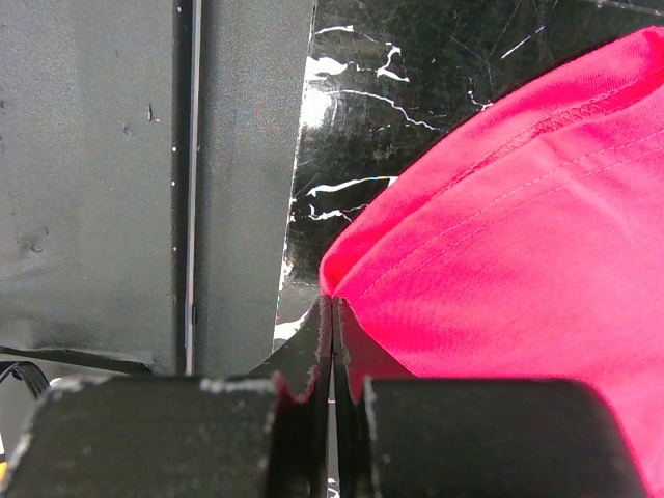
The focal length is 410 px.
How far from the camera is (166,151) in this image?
5.74 inches

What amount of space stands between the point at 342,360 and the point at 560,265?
0.109 m

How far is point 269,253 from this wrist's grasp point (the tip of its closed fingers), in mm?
34

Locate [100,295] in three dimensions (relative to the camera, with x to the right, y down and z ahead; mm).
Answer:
(-99, 17, 169)

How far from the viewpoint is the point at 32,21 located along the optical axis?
13.0 centimetres

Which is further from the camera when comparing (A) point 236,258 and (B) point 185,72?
(A) point 236,258

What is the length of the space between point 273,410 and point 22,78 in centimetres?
16.1

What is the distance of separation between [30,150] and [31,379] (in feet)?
0.336

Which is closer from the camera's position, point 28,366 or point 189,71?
point 189,71

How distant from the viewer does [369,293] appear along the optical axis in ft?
0.512

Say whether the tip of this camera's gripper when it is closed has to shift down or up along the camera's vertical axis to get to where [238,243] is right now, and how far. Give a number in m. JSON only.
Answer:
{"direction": "up", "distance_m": 0.023}

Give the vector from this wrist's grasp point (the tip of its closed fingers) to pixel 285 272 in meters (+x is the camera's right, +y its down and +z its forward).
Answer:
(-0.019, -0.012, 0.015)

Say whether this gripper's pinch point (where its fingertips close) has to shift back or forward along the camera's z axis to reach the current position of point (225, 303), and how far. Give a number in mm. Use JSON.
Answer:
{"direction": "forward", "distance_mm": 22}

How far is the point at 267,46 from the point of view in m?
0.133

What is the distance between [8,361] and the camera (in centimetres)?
17.6

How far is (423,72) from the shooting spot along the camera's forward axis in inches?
5.30

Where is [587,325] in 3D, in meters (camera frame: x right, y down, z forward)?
(0.103, 0.029, 0.164)

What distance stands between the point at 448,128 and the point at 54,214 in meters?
0.151

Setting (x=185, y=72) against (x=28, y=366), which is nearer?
(x=185, y=72)

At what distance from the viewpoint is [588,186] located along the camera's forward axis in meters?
0.143

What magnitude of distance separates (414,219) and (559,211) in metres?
0.053

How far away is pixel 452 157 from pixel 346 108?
4.1 cm

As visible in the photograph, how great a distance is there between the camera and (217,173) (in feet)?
0.493

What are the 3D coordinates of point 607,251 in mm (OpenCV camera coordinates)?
(103, -1, 153)

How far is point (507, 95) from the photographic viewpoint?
0.135 metres
